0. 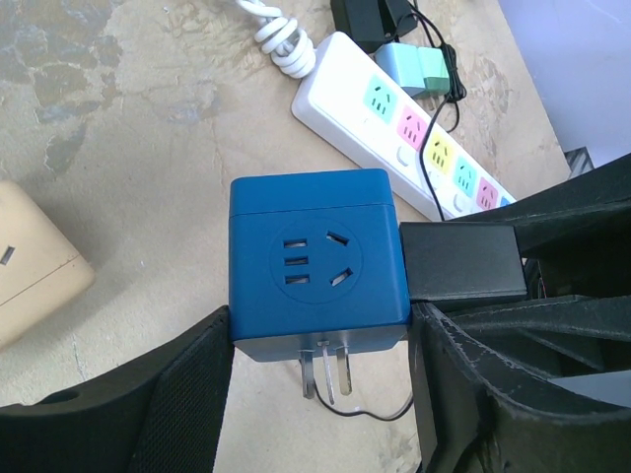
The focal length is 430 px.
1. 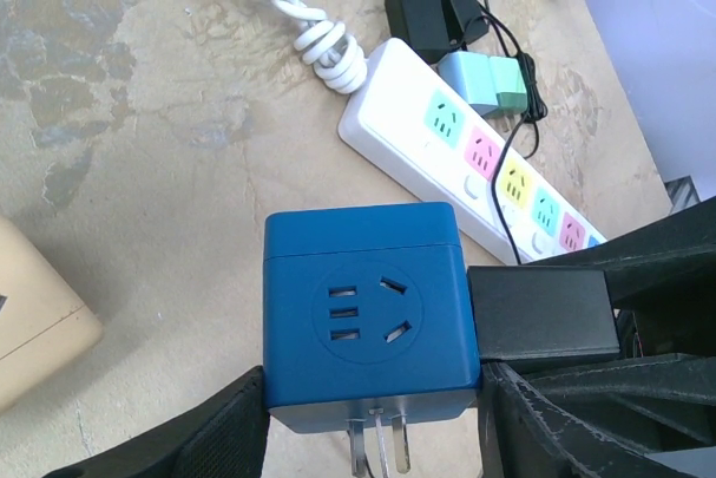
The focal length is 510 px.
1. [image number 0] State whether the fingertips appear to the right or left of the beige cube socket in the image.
right
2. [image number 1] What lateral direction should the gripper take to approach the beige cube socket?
left
